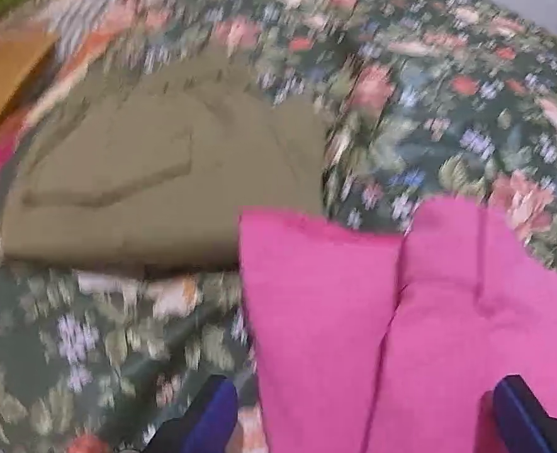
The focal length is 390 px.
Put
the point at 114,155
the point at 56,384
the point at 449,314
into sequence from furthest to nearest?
the point at 114,155 > the point at 56,384 > the point at 449,314

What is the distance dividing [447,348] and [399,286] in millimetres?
35

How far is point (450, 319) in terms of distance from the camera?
0.13 metres

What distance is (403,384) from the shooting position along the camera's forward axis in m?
0.12

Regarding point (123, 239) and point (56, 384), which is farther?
point (123, 239)

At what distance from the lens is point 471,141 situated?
0.28 metres

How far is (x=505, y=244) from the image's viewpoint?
146mm

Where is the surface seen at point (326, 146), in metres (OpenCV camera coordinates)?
(0.034, -0.058, 0.276)

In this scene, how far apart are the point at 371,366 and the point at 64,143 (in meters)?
0.25

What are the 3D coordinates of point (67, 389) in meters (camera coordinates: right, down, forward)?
(-0.103, 0.069, 0.151)

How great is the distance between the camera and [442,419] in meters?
0.11

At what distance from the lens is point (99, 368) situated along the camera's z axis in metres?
0.16

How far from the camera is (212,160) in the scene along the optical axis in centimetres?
23.9

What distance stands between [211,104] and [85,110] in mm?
103

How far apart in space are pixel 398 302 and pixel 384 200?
0.394 feet

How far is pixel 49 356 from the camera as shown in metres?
0.16
